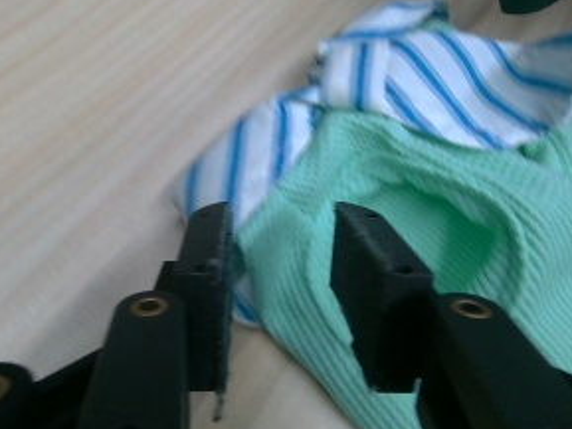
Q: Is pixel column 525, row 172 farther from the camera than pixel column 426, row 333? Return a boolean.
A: true
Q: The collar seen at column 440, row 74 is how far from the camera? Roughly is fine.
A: roughly 16 cm
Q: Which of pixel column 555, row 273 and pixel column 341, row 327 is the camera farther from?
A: pixel column 555, row 273
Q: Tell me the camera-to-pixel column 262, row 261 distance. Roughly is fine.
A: roughly 12 cm
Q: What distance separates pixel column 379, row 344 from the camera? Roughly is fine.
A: roughly 8 cm
